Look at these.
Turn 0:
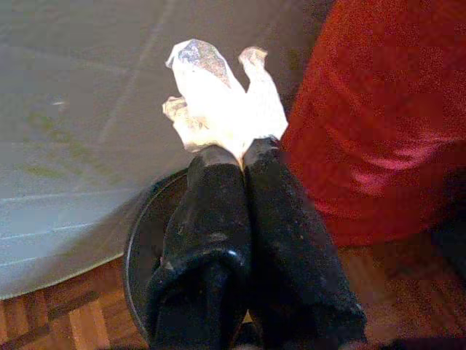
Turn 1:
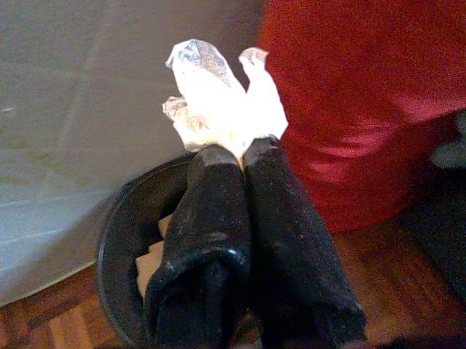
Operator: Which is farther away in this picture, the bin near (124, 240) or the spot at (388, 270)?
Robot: That's the spot at (388, 270).
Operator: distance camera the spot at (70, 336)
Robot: About 65.2 centimetres.
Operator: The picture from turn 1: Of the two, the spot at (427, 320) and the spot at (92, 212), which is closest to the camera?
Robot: The spot at (92, 212) is closer to the camera.
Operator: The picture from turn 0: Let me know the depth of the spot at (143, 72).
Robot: Around 24.2 centimetres.
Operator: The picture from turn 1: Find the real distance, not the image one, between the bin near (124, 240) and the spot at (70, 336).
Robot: Somewhere around 35.0 centimetres.
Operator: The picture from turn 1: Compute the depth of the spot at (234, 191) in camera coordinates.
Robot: Around 6.3 centimetres.
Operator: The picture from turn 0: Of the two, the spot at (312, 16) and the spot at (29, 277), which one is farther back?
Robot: The spot at (29, 277) is deeper.
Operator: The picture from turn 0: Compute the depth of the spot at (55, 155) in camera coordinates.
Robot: Roughly 28.7 centimetres from the viewpoint.
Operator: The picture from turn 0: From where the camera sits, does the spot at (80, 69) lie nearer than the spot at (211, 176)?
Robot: no
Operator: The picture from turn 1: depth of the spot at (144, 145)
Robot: 39.0 centimetres or so.
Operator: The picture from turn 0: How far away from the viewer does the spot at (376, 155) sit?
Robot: It's 26.3 centimetres away.
